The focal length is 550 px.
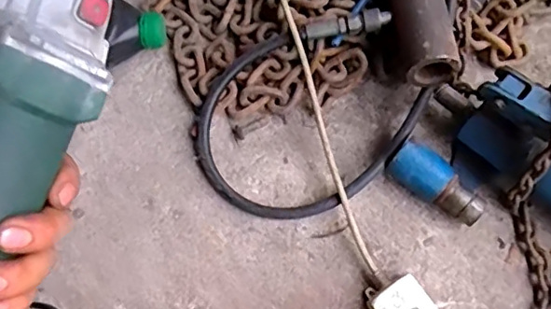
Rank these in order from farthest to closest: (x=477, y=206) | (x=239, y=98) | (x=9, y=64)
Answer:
(x=239, y=98) > (x=477, y=206) > (x=9, y=64)

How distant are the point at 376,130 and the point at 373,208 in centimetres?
9.4

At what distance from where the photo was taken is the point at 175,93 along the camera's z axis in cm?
65.8

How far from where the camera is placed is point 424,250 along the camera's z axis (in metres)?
0.597

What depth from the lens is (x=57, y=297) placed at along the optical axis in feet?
1.904

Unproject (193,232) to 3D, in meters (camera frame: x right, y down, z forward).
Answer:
(-0.091, 0.086, 0.606)

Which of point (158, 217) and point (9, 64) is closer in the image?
point (9, 64)

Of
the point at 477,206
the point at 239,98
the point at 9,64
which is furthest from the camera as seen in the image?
the point at 239,98

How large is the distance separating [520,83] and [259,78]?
281 mm

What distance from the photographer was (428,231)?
0.602m

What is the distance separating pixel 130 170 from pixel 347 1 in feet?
1.043

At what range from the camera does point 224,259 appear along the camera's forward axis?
594 millimetres

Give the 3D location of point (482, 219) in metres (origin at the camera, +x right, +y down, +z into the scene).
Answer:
(0.230, 0.073, 0.611)

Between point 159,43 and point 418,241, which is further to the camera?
point 159,43

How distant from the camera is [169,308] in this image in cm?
58.1

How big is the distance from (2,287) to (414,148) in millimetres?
433

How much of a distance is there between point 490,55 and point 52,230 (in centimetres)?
55.3

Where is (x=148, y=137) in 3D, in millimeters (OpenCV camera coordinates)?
(-149, -20, 645)

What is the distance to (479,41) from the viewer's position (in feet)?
2.097

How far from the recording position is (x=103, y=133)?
64.4 cm

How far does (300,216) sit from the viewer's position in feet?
1.970

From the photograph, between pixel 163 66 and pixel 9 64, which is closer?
pixel 9 64

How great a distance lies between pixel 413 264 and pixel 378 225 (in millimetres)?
55
